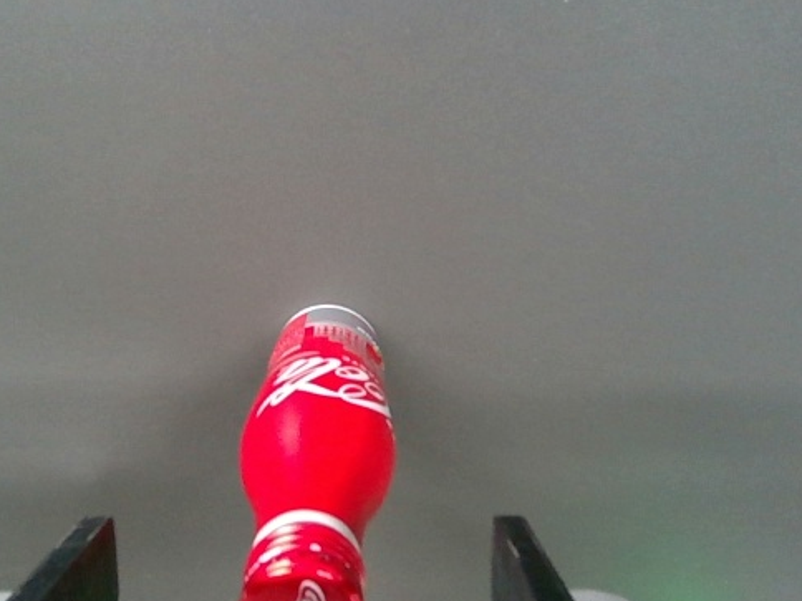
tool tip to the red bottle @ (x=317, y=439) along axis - 3.9 cm
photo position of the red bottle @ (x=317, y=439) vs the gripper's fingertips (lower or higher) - higher
